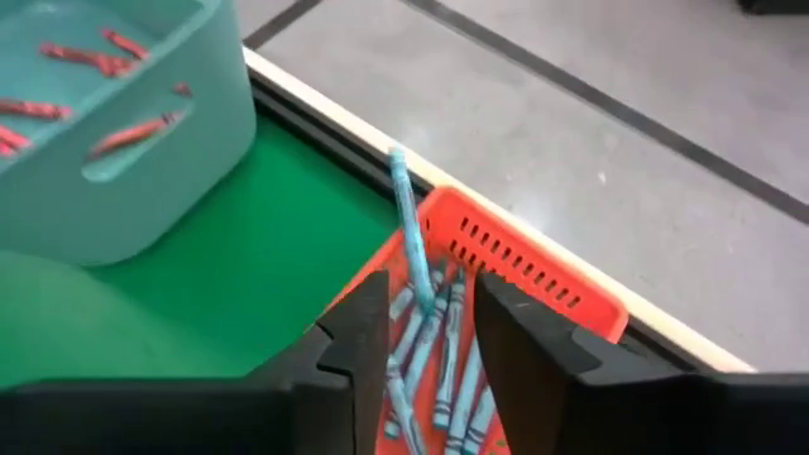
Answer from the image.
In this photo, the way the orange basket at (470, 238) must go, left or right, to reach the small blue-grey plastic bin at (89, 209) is left.
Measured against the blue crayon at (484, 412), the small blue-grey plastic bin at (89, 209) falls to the left in the image.
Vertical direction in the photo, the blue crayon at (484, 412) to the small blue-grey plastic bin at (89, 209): up.
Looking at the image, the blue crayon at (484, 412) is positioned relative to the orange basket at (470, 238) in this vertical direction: down.
